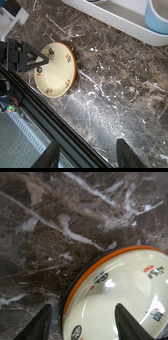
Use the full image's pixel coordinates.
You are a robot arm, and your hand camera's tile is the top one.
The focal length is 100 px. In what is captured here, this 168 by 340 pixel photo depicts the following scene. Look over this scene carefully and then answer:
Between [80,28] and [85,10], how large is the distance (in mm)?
52

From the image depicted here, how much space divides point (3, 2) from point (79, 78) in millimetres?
228

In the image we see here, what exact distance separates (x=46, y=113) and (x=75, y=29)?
0.890ft

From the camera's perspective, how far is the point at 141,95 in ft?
0.78

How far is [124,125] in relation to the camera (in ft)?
0.83

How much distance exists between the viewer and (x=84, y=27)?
0.981 ft

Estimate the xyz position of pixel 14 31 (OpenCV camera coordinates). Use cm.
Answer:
(-27.1, -19.4, 42.1)

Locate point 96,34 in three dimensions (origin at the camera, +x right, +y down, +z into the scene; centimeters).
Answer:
(3.6, -12.8, 28.4)

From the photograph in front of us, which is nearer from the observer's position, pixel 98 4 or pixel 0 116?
pixel 98 4

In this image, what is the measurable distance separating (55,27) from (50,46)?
0.07m

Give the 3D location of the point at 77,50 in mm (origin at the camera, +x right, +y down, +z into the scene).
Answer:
(-18, -92, 308)

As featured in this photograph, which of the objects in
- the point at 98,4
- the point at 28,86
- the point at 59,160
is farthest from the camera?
the point at 28,86

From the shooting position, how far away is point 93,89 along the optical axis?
0.29 m

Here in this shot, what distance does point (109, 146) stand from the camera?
0.886 ft

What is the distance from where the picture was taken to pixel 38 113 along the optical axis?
0.37m

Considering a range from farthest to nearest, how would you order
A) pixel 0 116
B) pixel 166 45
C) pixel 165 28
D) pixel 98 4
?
pixel 0 116
pixel 98 4
pixel 166 45
pixel 165 28

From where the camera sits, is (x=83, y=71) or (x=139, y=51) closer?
(x=139, y=51)

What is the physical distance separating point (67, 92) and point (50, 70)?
8.9 cm

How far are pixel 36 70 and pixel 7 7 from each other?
0.16 m

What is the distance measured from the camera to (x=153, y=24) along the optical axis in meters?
0.16

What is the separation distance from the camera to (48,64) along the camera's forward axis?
34.1cm

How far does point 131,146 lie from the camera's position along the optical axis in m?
0.25

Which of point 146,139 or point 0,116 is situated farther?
point 0,116
